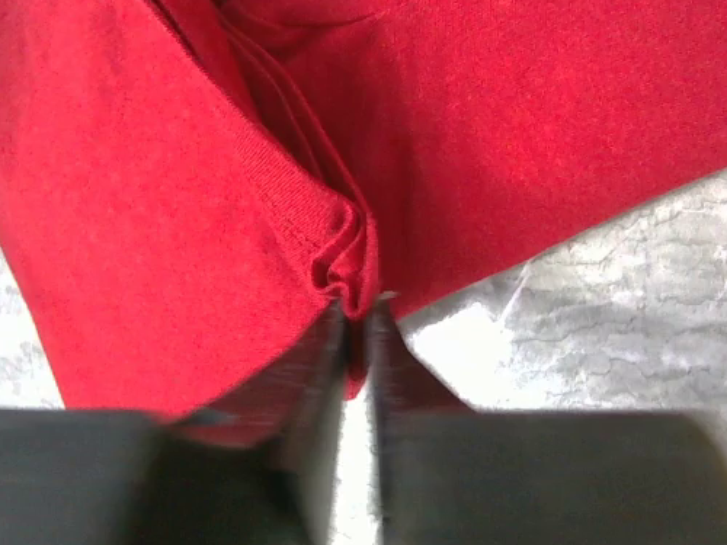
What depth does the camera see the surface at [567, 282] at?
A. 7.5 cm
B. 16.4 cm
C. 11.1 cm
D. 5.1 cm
B.
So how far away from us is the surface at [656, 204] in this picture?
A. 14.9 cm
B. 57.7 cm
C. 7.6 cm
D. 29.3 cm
A.
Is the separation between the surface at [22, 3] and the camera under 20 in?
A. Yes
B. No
A.
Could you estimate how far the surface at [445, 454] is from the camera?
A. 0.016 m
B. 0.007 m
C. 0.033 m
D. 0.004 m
C.
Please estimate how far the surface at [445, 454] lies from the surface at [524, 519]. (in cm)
0.5 cm.
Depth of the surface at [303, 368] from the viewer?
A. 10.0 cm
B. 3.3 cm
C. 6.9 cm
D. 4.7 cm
A.
